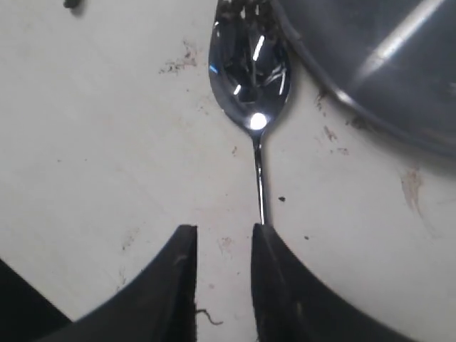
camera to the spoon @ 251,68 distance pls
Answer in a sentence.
It's about 7 in away.
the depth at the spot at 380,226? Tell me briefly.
Estimated at 7 in.
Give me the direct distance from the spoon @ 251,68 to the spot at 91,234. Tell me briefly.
Somewhere around 5 in.
